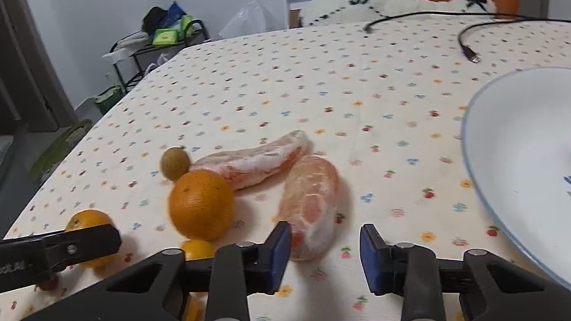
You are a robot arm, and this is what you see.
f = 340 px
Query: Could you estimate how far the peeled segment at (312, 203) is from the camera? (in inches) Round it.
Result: 7
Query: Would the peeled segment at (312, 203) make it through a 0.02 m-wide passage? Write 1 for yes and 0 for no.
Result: 0
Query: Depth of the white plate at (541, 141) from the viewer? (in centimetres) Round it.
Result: 20
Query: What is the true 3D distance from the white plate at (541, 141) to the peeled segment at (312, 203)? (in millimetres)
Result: 160
